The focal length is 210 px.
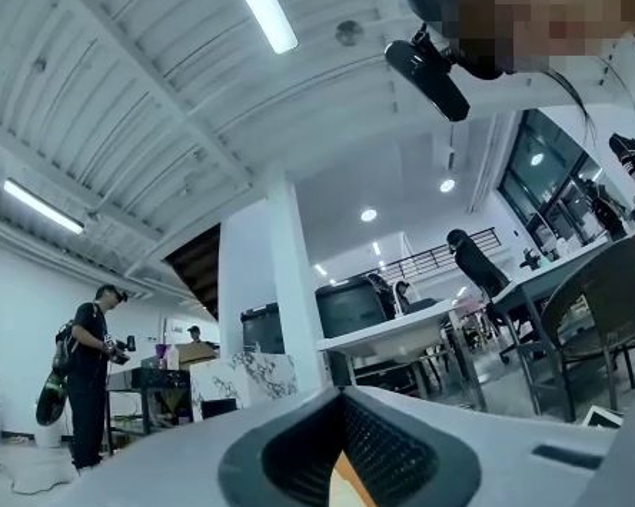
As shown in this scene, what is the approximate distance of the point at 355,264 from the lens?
8045 mm

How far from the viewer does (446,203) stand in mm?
7261

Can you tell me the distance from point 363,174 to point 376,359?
5.53m

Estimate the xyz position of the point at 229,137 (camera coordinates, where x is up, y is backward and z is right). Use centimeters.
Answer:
(123.8, -213.4, -93.4)

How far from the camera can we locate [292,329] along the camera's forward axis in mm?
1416

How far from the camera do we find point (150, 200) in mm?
2494

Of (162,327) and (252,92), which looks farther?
(162,327)

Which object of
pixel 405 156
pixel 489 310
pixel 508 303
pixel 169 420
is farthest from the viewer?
pixel 405 156

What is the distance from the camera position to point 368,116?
2.16 m

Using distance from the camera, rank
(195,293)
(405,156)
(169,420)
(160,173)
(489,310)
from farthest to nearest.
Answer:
1. (405,156)
2. (195,293)
3. (160,173)
4. (169,420)
5. (489,310)

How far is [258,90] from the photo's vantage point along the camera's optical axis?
5.892ft

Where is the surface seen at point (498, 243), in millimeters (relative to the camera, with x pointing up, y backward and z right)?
(550, -6363, 6519)

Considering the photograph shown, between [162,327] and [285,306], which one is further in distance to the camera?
[162,327]

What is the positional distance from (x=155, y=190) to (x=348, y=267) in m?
6.68

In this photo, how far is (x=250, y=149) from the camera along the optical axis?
229.9 centimetres

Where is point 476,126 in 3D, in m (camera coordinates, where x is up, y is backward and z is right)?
(3.761, -4.808, 4.351)

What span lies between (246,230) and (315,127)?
1.61m

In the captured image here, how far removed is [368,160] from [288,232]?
4.63m

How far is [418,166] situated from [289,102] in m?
5.16

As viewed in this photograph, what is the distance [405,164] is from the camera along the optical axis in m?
5.76

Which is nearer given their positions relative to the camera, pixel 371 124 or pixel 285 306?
pixel 285 306

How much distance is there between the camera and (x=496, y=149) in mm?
4904

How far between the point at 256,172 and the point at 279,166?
367mm
